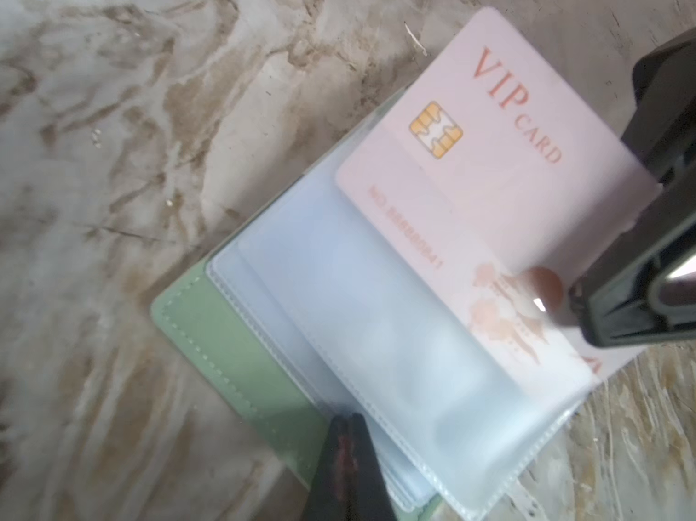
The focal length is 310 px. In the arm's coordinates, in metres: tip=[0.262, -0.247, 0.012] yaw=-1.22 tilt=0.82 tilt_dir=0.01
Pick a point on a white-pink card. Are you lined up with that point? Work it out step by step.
White-pink card: pixel (491, 177)
Where the gripper would land, going straight down: (336, 435)
Gap right in the picture ≈ 0.027 m
Gap up in the picture ≈ 0.066 m
Picture right, in the arm's axes = (cos(yaw), sin(yaw)) = (cos(-1.22), sin(-1.22)) = (0.344, -0.939)
Picture up, in the arm's axes = (-sin(yaw), cos(yaw)) = (0.939, 0.344)
Move = gap right × picture right + gap up × picture up = 0.027 × (0.344, -0.939) + 0.066 × (0.939, 0.344) = (0.071, -0.003) m
New position = tip + move = (0.262, -0.247) + (0.071, -0.003) = (0.333, -0.250) m
Distance to move = √(0.071² + (-0.003)²) = 0.071 m
Lined up (within 0.02 m)? 0.071 ≥ 0.02, so no
